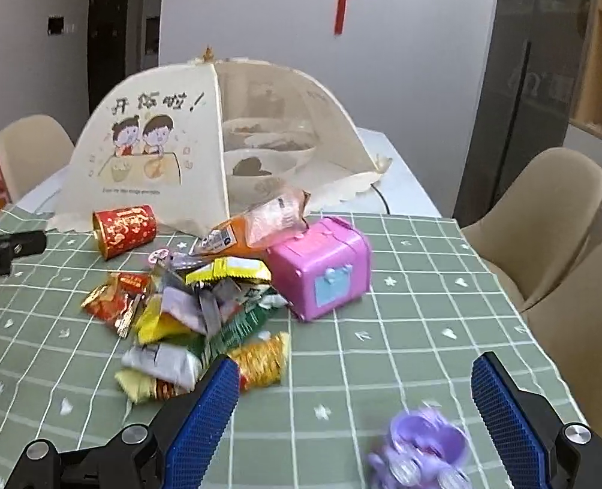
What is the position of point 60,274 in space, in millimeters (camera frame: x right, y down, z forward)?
(-340, 35, 439)

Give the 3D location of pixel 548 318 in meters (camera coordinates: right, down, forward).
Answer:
(0.558, 0.166, 0.695)

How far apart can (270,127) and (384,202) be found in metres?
0.398

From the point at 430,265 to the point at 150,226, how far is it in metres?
0.397

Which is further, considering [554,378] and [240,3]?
[240,3]

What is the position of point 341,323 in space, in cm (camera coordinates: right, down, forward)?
(4.3, 8.5, 39.1)

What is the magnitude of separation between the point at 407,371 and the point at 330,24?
1869 mm

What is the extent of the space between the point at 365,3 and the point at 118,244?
5.907 ft

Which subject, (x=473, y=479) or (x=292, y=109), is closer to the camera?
(x=473, y=479)

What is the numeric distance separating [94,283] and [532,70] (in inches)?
67.25

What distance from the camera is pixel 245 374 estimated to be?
297 millimetres

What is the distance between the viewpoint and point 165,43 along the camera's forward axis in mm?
1758

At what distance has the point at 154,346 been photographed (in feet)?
0.927

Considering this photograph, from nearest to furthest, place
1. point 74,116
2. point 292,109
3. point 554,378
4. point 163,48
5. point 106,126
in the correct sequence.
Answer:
point 554,378 → point 106,126 → point 292,109 → point 163,48 → point 74,116

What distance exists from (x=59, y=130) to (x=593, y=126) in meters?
1.915

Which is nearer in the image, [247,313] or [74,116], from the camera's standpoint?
[247,313]

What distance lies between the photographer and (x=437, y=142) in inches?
77.81

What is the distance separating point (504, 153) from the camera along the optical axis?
1534 millimetres

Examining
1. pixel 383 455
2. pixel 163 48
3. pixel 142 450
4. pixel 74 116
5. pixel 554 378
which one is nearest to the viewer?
pixel 142 450

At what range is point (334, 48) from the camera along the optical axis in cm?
176.4

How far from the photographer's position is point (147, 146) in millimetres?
538

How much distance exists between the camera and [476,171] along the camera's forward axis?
6.026 feet

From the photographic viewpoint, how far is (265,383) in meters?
0.316
